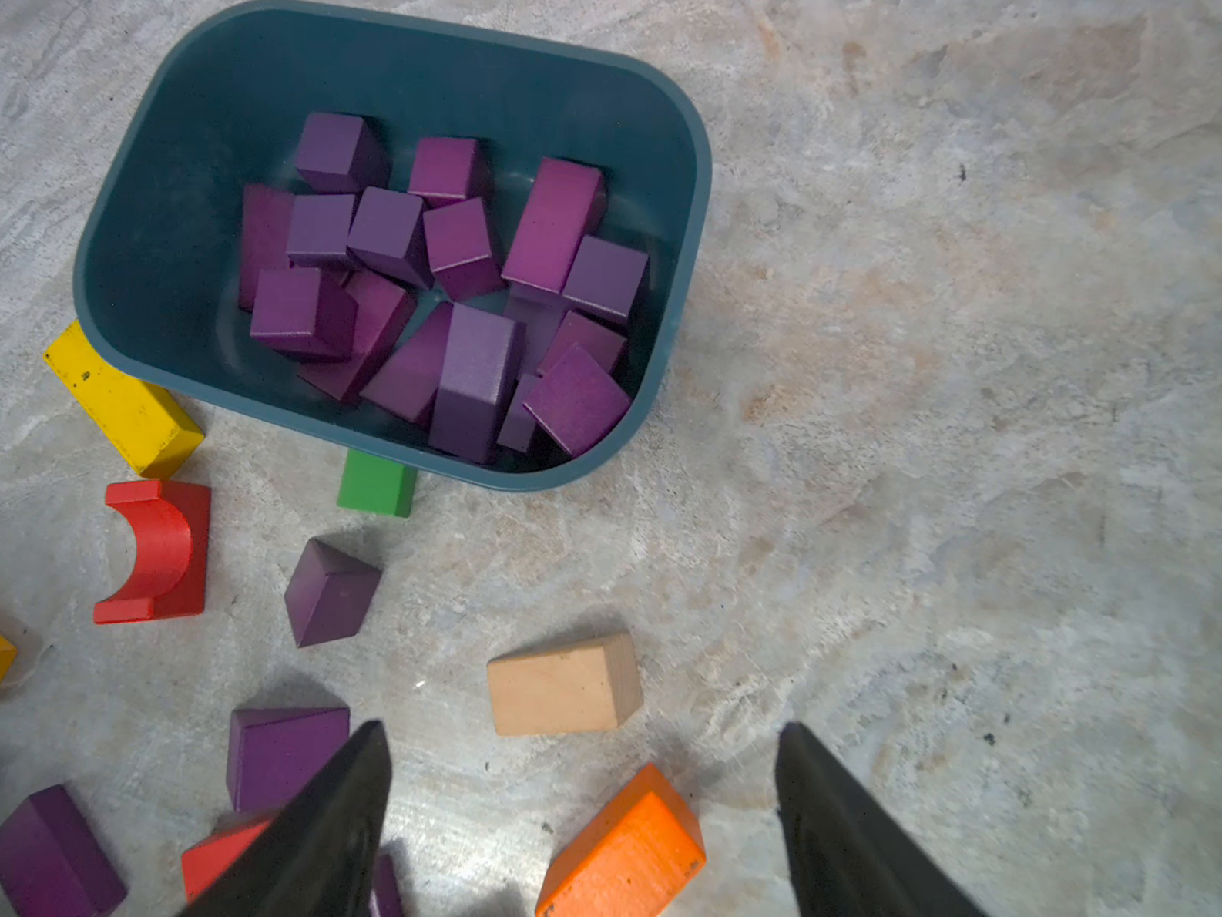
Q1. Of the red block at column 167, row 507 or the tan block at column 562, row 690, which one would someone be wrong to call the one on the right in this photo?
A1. the red block

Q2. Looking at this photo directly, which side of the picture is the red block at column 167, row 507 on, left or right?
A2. left

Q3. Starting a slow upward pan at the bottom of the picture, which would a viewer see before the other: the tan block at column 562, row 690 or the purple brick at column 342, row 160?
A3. the tan block

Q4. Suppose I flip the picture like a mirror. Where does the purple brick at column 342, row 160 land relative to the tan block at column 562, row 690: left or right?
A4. right

